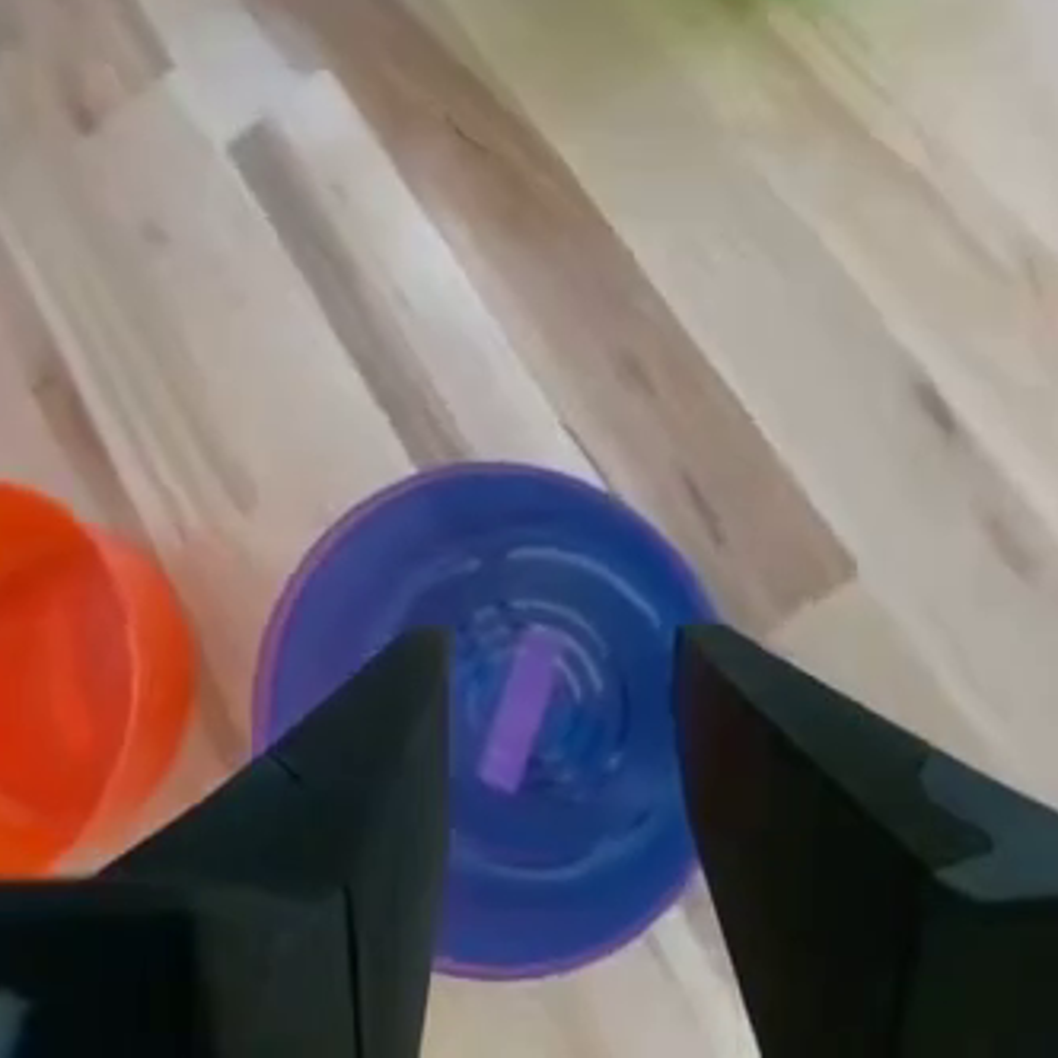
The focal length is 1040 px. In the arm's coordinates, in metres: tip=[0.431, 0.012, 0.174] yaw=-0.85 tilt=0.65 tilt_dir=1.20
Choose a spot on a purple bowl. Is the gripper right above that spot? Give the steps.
Purple bowl: pixel (489, 705)
Going straight down, the gripper lands at: (740, 694)
Error right in the image ~ -0.068 m
Error up in the image ~ -0.003 m
Image right, in the arm's axes = (cos(yaw), sin(yaw)) = (cos(-0.85), sin(-0.85)) = (0.660, -0.751)
Image up, in the arm's axes = (-sin(yaw), cos(yaw)) = (0.751, 0.660)
Move = error right * image right + error up * image up = -0.068 * (0.660, -0.751) + (-0.003) * (0.751, 0.660) = (-0.047, 0.049) m
New position = tip + move = (0.431, 0.012) + (-0.047, 0.049) = (0.384, 0.061) m
Distance to move = sqrt((-0.047)**2 + 0.049**2) = 0.068 m
Lined up (within 0.02 m)? 0.068 >= 0.02, so no
